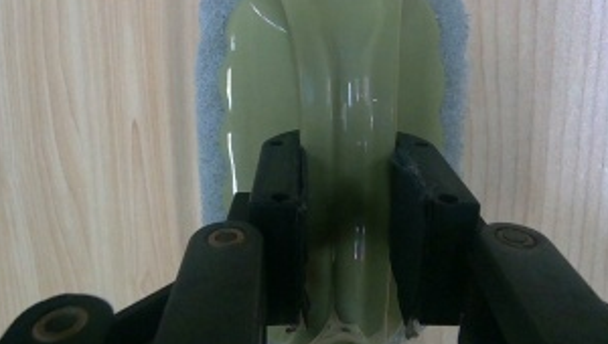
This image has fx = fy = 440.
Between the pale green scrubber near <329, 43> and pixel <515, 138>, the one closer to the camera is the pale green scrubber near <329, 43>.
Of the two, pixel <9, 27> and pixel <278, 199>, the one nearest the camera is pixel <278, 199>.
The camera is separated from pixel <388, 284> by 0.102 meters.
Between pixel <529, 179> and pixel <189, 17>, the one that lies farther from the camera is pixel <189, 17>.
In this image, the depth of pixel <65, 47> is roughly 0.261 meters.
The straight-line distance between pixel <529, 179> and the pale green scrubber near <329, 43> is 0.119 meters.
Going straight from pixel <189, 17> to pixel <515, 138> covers 0.164 meters.
